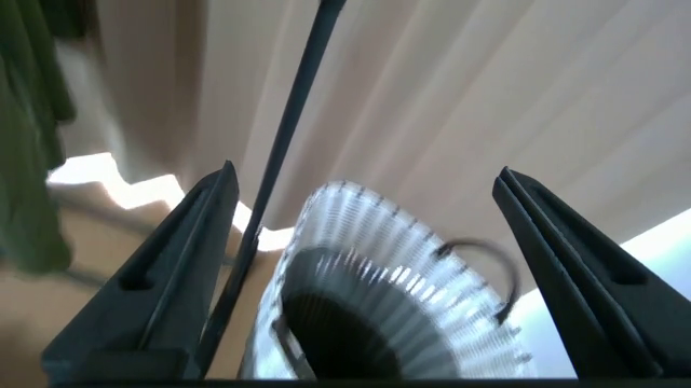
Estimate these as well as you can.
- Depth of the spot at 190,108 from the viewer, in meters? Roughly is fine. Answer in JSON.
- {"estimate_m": 0.73}
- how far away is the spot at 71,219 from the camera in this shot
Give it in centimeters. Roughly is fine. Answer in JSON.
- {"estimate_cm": 76}
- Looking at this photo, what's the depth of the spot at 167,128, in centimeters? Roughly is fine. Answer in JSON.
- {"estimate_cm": 78}
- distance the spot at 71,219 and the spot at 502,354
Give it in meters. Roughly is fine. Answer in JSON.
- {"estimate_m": 0.90}
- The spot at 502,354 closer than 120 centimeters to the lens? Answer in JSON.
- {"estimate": true}
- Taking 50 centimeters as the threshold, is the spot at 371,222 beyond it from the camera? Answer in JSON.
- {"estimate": true}
